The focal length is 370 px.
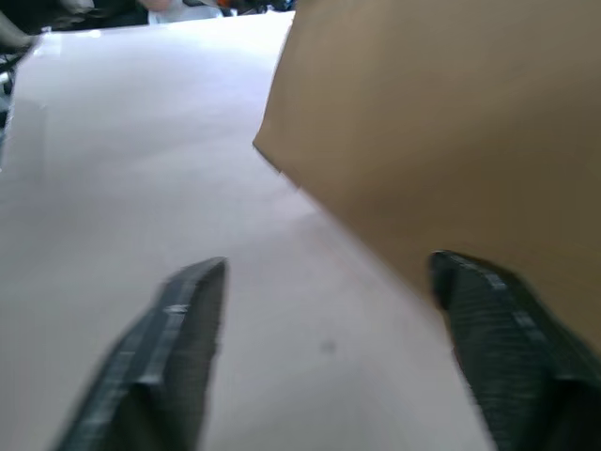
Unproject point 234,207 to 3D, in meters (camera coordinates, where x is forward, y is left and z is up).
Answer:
(0.251, 0.042, 0.012)

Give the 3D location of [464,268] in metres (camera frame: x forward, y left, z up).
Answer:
(0.086, -0.039, -0.010)

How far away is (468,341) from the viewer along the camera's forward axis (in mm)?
83

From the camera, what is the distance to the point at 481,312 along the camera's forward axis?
0.255 feet

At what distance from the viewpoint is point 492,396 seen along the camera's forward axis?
0.237ft

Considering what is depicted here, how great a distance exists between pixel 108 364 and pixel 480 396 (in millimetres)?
73

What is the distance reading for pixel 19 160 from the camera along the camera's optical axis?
303mm

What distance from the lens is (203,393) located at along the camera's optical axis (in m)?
0.078

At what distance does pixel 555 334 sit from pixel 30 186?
32.9 cm

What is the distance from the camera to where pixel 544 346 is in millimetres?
62

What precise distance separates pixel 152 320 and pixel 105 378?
0.039 ft

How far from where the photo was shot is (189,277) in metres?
0.080

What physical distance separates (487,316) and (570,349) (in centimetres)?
1.6

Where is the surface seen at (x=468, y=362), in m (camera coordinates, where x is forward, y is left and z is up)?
(0.082, -0.039, -0.031)

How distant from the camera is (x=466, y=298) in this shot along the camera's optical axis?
8.5 cm

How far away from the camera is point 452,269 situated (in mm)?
92

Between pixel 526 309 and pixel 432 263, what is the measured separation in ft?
0.112
